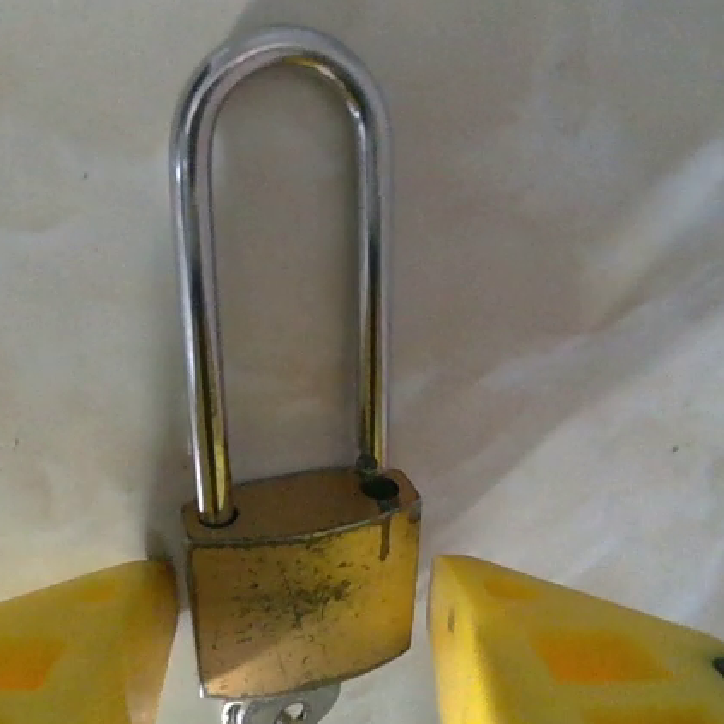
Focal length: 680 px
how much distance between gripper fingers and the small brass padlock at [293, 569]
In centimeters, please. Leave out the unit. 1.4
